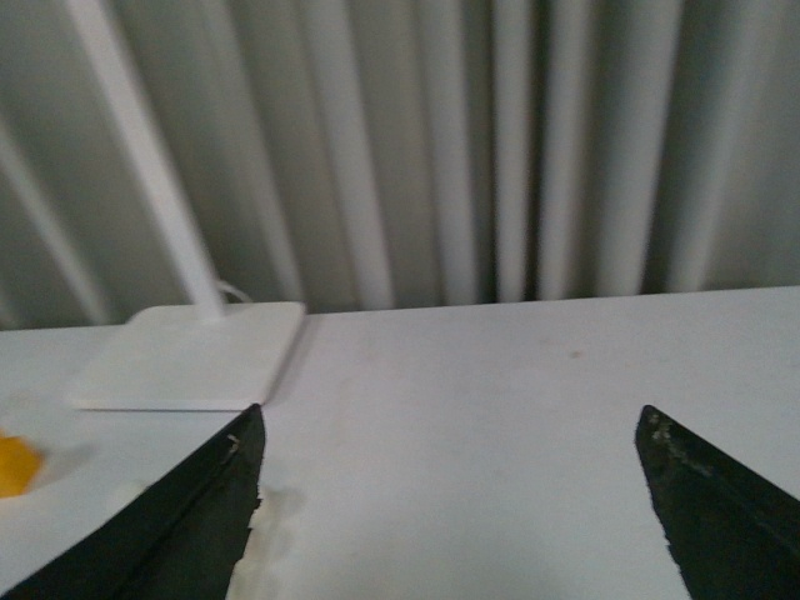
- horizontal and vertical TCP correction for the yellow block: left: 31.6 centimetres, down: 24.0 centimetres
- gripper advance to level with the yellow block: 20.5 centimetres
